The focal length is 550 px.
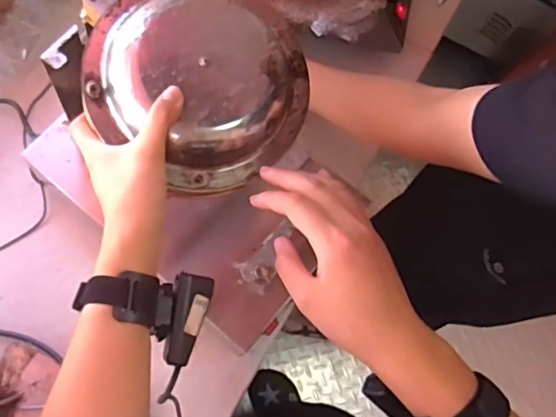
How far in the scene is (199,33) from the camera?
440 mm

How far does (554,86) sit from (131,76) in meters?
0.291

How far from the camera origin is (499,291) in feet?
2.687

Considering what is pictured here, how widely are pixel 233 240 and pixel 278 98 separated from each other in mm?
296

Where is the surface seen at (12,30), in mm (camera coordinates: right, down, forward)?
(-347, -233, 668)

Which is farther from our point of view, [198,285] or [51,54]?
[51,54]

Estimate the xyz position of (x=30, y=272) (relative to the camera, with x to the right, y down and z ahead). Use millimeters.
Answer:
(-309, 80, 643)

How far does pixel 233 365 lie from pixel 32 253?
0.284 metres

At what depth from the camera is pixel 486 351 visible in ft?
4.926

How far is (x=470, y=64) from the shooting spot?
1.690m

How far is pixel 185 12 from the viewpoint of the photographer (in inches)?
17.30

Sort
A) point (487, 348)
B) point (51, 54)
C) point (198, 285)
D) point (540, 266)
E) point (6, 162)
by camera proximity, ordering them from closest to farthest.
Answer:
point (198, 285) → point (51, 54) → point (6, 162) → point (540, 266) → point (487, 348)

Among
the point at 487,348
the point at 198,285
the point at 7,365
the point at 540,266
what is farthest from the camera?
the point at 487,348

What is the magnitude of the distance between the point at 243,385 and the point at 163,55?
0.400m

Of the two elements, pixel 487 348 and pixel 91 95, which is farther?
pixel 487 348

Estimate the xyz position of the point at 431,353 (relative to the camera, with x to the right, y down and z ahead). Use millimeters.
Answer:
(98, 95, 385)

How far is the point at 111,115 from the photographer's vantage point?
435mm

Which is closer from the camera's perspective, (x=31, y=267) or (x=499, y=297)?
(x=31, y=267)

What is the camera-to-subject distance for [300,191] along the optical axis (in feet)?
1.356

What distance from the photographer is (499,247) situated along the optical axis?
807 mm

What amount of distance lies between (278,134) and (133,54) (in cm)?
13.9

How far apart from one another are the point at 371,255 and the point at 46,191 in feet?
1.495

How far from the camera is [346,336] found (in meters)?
0.387
